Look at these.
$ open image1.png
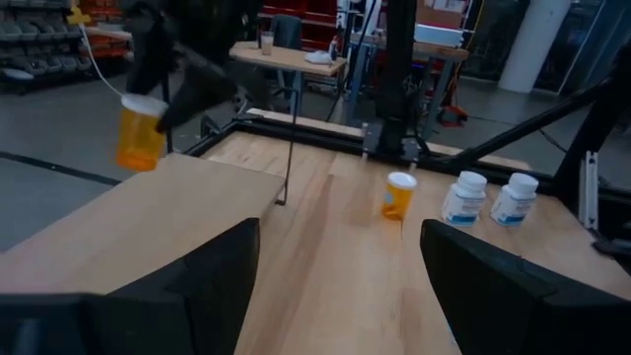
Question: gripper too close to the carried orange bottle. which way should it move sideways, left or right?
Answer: Right

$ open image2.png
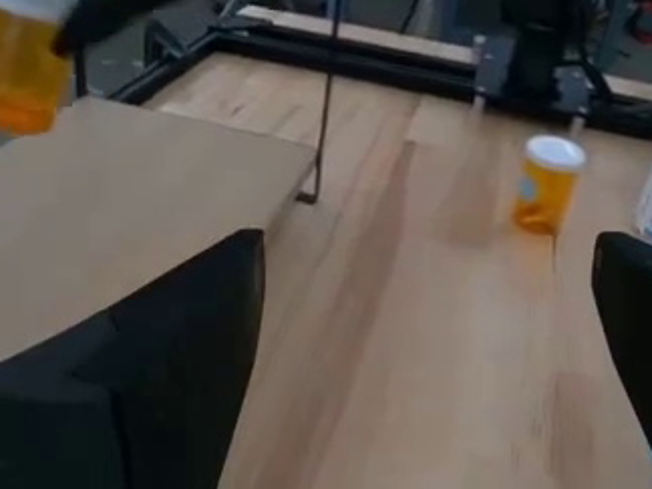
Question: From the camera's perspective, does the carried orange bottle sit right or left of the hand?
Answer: Left

